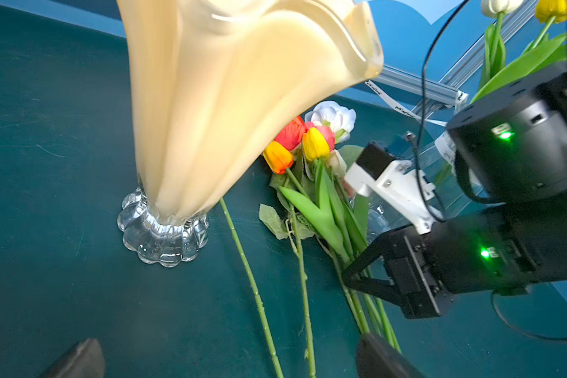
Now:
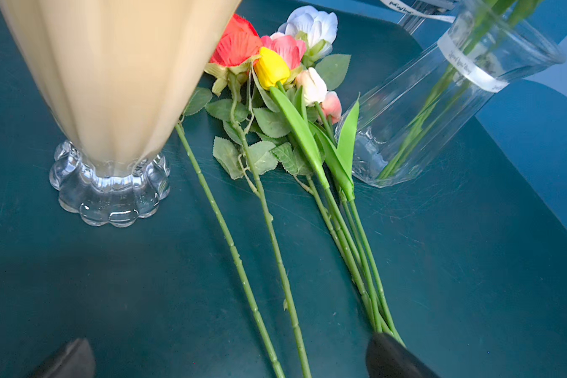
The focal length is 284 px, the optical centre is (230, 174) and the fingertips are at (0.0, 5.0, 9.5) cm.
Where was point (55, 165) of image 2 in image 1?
[123, 212]
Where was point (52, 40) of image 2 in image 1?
[172, 137]
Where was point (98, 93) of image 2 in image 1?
[185, 168]
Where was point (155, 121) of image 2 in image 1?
[214, 189]
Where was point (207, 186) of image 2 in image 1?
[239, 241]
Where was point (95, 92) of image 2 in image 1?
[183, 167]
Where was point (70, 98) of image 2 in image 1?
[167, 169]
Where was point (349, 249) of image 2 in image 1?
[363, 311]
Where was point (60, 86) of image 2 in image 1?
[161, 160]
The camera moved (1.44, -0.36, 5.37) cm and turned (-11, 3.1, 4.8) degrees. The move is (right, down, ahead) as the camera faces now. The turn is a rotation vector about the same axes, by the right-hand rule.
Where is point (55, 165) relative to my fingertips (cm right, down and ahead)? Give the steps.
In image 1: (123, 212)
Lens distortion: small
With the camera's turn undone = (123, 212) rotated by (11, -3.1, -4.8) degrees = (108, 167)
Parallax in x = 108 - 55 = 53 px
Pixels from centre = 108 - 230 = -122 px
Depth = (focal length * move right - pixels from centre * move ahead) / parallax = (284 * 1.44 - (-122) * 5.37) / 53 = (408.96 - (-655.14)) / 53 = 1064.1 / 53 = 20.1 cm
Right of the camera = (x - centre x) * depth / focal length = (55 - 230) * 20.1 / 284 = -12.4 cm
Down from the camera = (y - centre y) * depth / focal length = (165 - 174) * 20.1 / 284 = -0.6 cm
From the fingertips = (right, down, depth) - fingertips = (-12.4, -0.6, 20.1) - (0.0, 5.0, 9.5) = (-12.4, -5.6, 10.6) cm
Between the fingers? no
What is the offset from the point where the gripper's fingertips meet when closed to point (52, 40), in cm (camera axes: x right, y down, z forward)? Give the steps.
In image 1: (172, 137)
Lens distortion: small
With the camera's turn undone = (172, 137) rotated by (11, -3.1, -4.8) degrees = (147, 85)
Parallax in x = 147 - 52 = 95 px
Pixels from centre = 147 - 230 = -83 px
Depth = (focal length * move right - pixels from centre * move ahead) / parallax = (284 * 1.44 - (-83) * 5.37) / 95 = (408.96 - (-445.71)) / 95 = 854.67 / 95 = 9.0 cm
Right of the camera: about -5.7 cm
Down from the camera: about -4.0 cm
From the fingertips = (right, down, depth) - fingertips = (-5.7, -4.0, 9.0) - (0.0, 5.0, 9.5) = (-5.7, -9.0, -0.5) cm
Between the fingers? no
